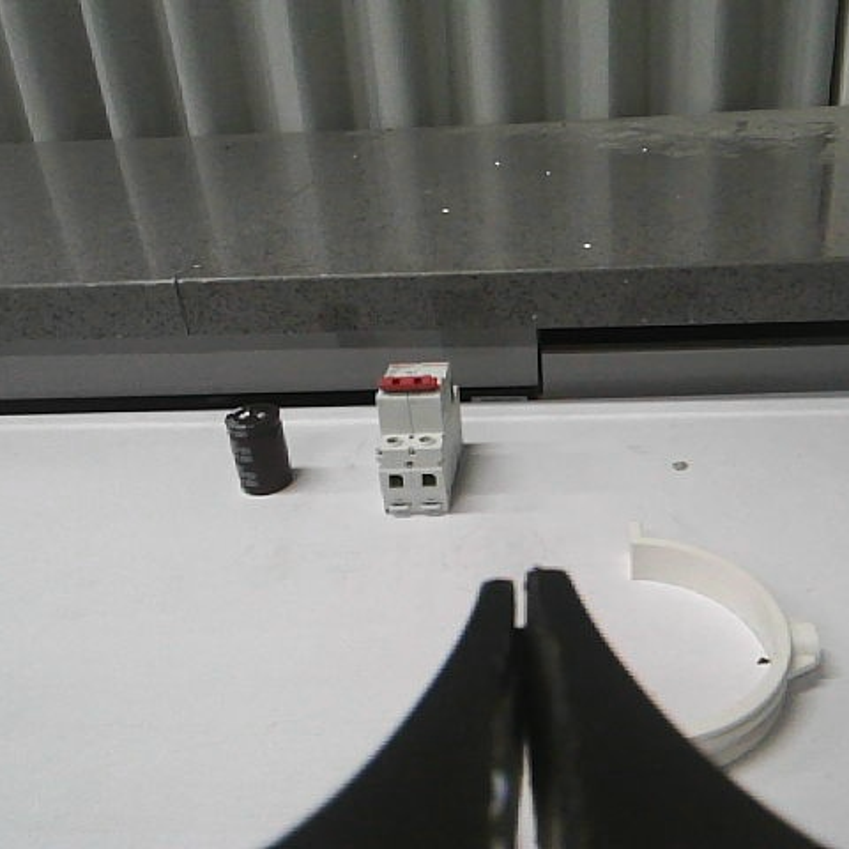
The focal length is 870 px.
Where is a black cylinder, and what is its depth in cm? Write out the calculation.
Position in the image: (253, 425)
Edge pixels: (249, 405), (269, 493)
Size in the image = √((269 − 249)² + (493 − 405)²) = 90 px
Physical size ≈ 5.2 cm
Distance from the camera = focal length × physical size ÷ size in the image = 870 × 5.2 ÷ 90 = 50.3 cm
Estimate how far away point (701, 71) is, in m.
1.00
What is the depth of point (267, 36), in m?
1.04
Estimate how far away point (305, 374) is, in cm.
59.4
